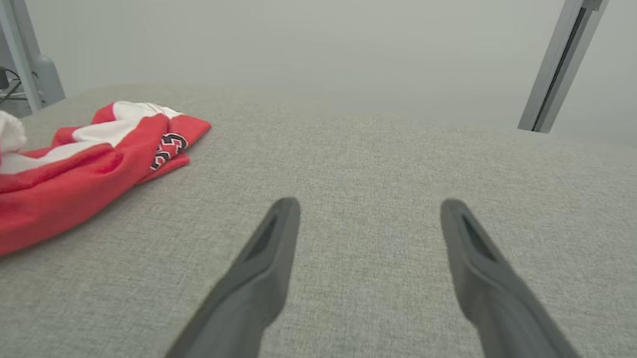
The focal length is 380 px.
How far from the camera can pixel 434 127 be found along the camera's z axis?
0.38 metres

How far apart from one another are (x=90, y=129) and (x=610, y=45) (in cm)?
73.8

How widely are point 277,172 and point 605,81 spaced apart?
0.65 m

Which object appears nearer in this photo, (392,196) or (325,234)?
(325,234)

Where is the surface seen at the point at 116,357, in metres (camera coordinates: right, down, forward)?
(-0.089, 0.079, 0.178)

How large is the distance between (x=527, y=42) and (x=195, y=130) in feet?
1.86

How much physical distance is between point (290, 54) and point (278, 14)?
71mm

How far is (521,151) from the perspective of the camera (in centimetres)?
33.8

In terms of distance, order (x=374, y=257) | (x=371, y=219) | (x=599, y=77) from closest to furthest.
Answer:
(x=374, y=257) < (x=371, y=219) < (x=599, y=77)

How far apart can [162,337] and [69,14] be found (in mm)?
834

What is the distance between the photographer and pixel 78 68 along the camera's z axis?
0.87m

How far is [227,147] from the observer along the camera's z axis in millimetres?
325

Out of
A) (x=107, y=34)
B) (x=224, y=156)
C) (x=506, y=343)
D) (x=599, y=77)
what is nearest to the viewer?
(x=506, y=343)

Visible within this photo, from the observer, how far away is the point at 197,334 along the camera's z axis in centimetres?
6.9

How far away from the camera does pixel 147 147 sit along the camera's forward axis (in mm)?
277

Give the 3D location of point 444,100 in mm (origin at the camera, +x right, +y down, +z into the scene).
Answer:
(239, -152, 691)

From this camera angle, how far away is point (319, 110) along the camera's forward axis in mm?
400

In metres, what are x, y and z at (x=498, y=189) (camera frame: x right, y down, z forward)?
(0.140, 0.008, 0.275)

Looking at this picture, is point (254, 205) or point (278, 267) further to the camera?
point (254, 205)

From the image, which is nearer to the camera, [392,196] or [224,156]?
[392,196]

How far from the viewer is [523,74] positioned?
0.63m

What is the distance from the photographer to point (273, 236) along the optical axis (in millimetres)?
88

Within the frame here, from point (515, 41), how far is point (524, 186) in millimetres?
441
